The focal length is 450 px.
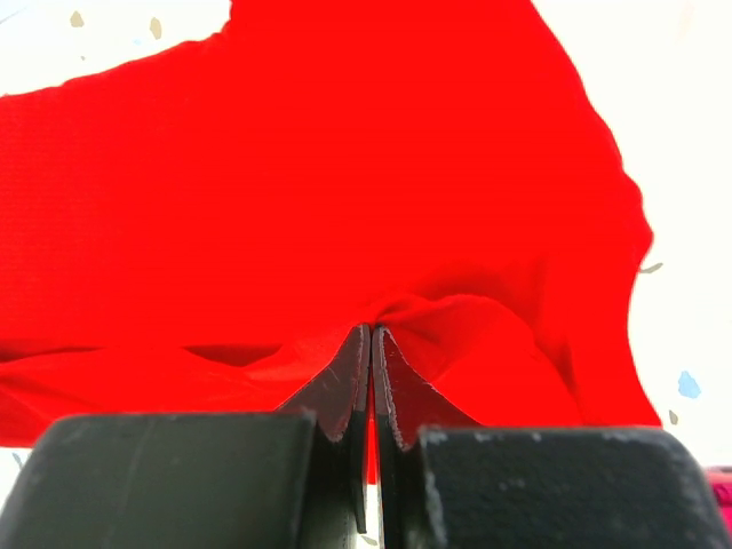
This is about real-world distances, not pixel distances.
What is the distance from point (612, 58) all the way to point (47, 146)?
44.2cm

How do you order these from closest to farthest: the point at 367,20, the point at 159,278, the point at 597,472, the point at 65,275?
the point at 597,472
the point at 367,20
the point at 159,278
the point at 65,275

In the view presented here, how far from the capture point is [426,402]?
8.4cm

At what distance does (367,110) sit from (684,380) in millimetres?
266

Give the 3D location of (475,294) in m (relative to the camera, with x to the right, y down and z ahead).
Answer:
(0.067, 0.009, 0.303)

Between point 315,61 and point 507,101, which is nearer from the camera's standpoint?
point 507,101

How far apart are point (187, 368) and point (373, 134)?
0.248m

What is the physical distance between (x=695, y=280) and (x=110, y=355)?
1.492 ft

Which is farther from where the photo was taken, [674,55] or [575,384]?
[575,384]

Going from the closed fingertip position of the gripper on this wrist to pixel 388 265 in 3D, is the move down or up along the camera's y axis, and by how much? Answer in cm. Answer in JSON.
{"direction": "up", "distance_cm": 2.9}

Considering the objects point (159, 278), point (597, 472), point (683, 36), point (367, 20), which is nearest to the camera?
point (597, 472)

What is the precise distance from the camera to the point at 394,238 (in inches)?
12.28

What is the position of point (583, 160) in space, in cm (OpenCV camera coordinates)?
(12.5, -7.3, 26.9)

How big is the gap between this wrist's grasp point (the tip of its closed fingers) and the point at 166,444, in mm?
118

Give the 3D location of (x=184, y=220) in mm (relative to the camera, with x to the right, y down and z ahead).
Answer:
(-153, -49, 361)

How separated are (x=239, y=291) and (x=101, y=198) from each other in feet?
0.496

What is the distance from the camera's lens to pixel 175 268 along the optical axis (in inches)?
14.65

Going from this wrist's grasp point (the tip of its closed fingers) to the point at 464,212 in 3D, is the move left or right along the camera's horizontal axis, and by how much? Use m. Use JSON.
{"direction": "right", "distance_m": 0.060}

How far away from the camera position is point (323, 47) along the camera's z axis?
0.298 meters

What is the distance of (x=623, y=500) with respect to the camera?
0.097 ft

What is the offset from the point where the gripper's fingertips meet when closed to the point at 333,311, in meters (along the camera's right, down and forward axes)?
(-0.030, 0.004, 0.187)

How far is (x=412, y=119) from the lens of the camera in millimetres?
293

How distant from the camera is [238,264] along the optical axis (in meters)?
0.353

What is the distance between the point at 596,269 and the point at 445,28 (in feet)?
0.577

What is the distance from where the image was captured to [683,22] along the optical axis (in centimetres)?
24.3

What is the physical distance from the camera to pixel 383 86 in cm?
29.3
